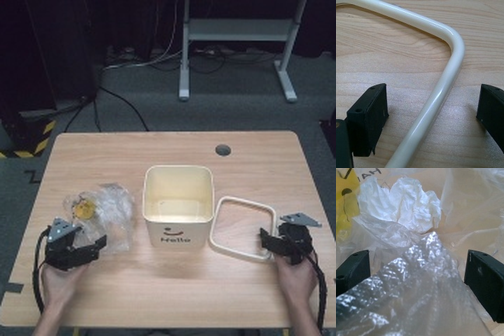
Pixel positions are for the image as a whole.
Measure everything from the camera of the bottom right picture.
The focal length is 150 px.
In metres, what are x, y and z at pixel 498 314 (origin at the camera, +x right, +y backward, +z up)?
(0.037, -0.076, -0.030)

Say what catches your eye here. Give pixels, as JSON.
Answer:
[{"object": "whiter wad", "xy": [405, 202]}]

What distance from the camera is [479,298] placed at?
9.0cm

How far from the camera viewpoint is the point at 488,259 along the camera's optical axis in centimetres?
9.0

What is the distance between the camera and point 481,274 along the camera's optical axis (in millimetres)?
89

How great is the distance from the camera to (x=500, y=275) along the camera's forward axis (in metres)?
0.076

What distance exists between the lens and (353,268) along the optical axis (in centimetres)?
7.1

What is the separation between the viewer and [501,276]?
7.5 centimetres

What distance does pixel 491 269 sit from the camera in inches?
3.21

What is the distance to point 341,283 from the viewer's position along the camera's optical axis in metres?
0.061
